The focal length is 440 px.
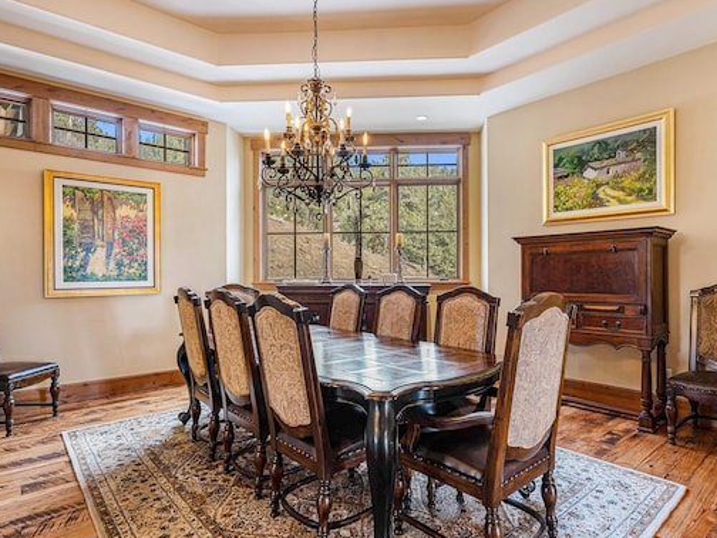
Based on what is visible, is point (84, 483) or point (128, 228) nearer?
point (84, 483)

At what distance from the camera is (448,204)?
17.7ft

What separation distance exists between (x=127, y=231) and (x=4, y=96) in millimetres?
1429

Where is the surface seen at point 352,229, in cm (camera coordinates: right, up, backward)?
(-7, 48, -551)

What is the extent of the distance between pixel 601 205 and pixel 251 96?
3.49 metres

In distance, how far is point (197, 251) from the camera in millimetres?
4948

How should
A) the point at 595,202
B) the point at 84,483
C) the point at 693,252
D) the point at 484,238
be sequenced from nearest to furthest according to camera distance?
the point at 84,483 → the point at 693,252 → the point at 595,202 → the point at 484,238

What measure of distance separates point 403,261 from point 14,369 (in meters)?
3.80

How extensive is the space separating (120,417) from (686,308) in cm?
462

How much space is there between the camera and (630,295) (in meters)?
3.28

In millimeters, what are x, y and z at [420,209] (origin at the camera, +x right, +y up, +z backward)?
(768, 719, -5433)

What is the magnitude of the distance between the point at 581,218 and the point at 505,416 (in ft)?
10.1

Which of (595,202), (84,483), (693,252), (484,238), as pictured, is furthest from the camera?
(484,238)

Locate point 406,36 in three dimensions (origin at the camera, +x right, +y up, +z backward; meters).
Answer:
(0.43, 2.05, -3.97)

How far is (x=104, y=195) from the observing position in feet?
14.4

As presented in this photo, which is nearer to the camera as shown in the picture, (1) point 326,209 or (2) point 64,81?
(2) point 64,81

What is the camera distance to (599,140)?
389 cm

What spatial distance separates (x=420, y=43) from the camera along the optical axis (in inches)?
156

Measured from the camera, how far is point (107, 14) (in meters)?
3.60

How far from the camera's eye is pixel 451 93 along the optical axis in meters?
4.29

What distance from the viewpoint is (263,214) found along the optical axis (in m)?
5.61

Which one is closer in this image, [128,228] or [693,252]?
[693,252]

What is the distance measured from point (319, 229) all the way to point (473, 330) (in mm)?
3195
